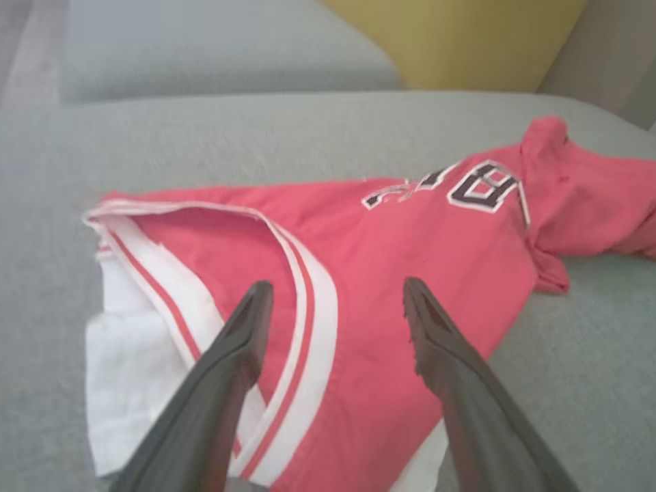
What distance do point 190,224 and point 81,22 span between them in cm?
57.5

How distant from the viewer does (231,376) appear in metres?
0.073

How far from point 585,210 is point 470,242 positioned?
0.399ft

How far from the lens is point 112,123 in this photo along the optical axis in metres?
0.285

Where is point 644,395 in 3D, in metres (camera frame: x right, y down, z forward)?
(0.193, 0.091, 0.187)

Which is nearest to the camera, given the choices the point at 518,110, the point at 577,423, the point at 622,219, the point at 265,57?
the point at 577,423

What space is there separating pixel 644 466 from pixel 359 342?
0.602ft

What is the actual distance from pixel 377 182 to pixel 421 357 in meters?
0.178

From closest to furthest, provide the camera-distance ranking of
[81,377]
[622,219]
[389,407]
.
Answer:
[389,407], [81,377], [622,219]

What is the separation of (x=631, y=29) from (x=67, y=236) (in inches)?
35.97

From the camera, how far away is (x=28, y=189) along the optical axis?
8.44 inches

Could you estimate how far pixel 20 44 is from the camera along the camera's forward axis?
125.8cm

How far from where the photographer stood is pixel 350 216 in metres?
0.207

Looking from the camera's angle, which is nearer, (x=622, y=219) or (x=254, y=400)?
(x=254, y=400)

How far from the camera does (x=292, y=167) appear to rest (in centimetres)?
26.4

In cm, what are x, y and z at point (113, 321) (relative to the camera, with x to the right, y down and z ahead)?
(-9.7, 3.4, 15.0)

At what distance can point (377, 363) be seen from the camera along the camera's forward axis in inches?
5.01

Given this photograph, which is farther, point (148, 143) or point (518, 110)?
point (518, 110)

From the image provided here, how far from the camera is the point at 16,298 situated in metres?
0.162

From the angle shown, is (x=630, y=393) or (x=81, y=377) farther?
(x=630, y=393)

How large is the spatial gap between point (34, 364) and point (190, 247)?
85 mm

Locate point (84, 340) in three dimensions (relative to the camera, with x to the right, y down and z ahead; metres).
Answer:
(-0.113, 0.044, 0.153)

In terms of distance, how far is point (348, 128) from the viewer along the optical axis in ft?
1.071
